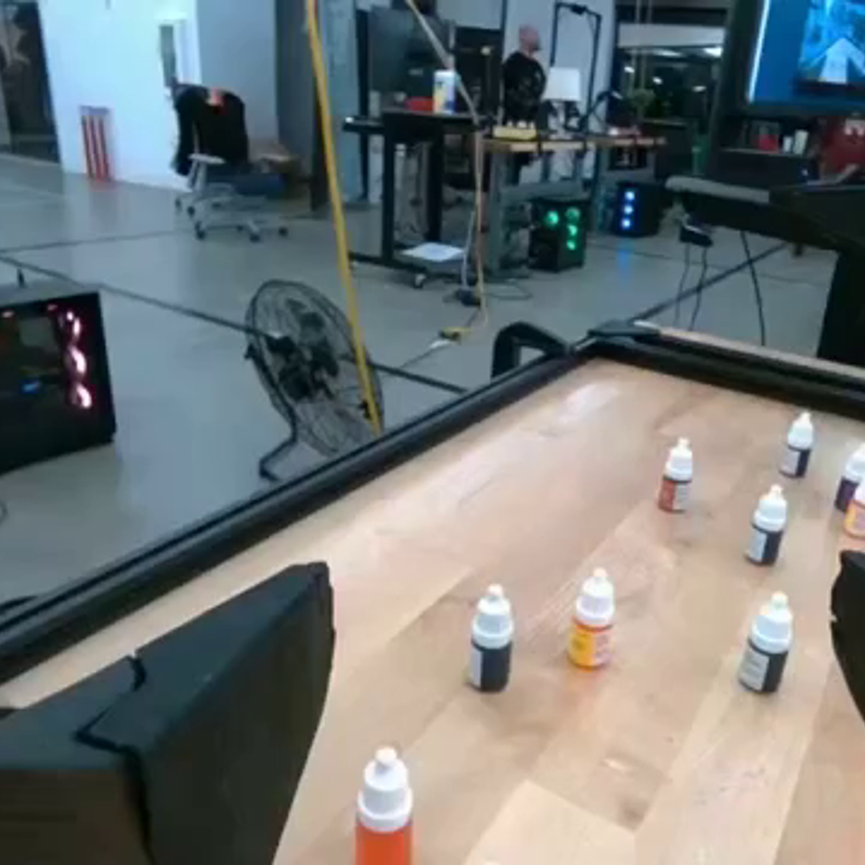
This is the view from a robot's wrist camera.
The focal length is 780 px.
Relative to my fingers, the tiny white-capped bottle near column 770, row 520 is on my right.
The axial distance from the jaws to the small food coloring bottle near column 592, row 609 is 8.5 in.
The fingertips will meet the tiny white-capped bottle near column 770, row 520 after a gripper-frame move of 5.7 in right, 5.7 in down and 12.6 in forward.
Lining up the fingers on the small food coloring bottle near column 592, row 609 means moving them 1.1 in right and 5.5 in down.
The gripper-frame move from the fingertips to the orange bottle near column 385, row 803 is 2.0 in left, 5.6 in down and 4.0 in forward.
